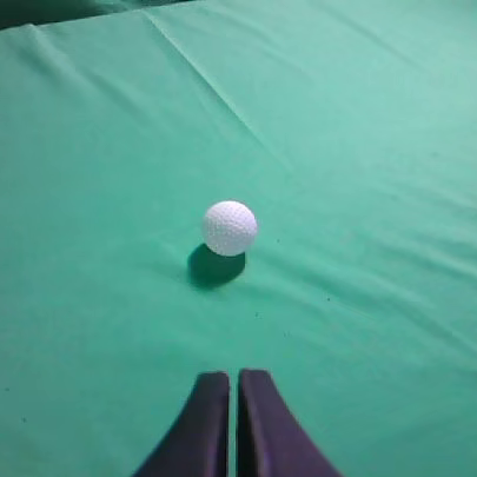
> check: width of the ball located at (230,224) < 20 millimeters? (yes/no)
no
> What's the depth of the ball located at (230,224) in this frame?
approximately 402 millimeters
